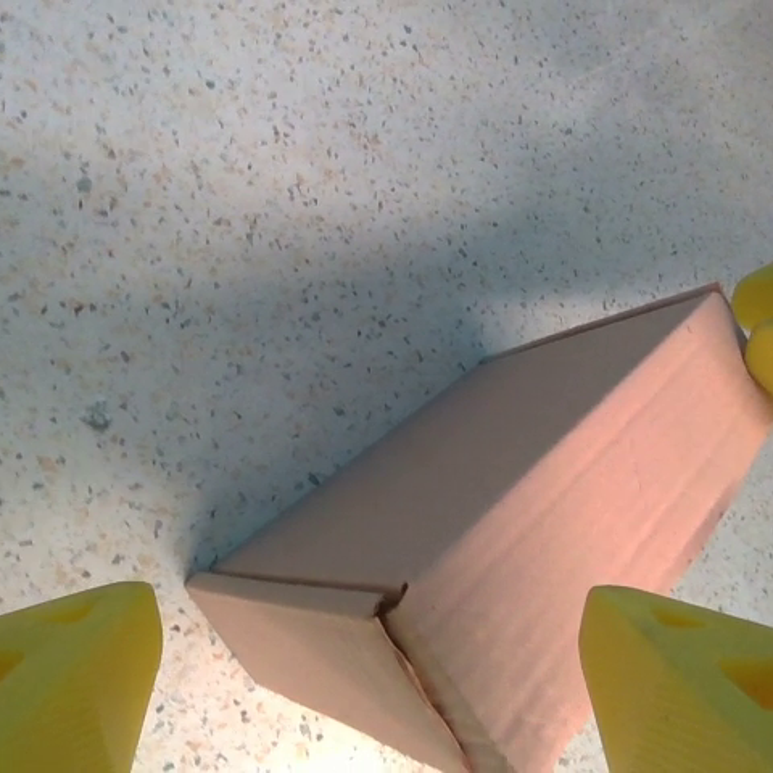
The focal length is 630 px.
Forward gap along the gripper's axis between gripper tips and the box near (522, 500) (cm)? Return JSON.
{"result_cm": 3.9}

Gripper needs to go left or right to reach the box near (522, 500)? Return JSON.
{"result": "right"}

